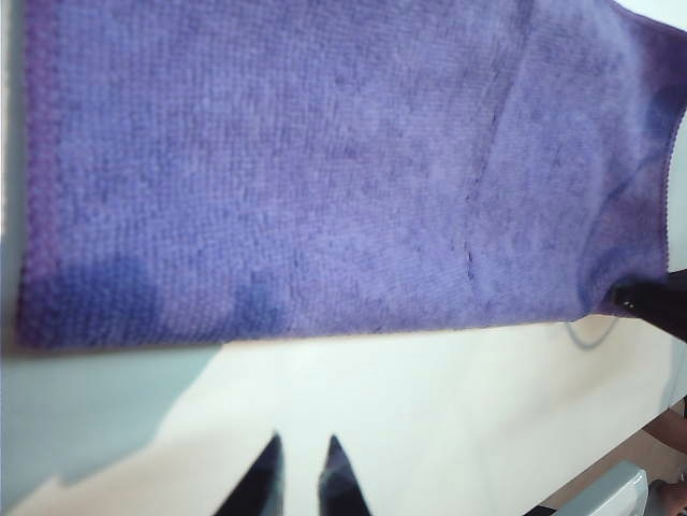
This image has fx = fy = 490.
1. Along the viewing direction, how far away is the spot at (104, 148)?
It's 0.111m away.
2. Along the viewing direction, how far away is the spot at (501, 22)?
It's 0.182m away.
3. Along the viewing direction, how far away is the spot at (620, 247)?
It's 0.271m away.
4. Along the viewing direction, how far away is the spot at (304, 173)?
It's 0.147m away.
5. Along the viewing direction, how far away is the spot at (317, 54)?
It's 0.138m away.
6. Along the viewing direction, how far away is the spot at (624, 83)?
It's 0.251m away.
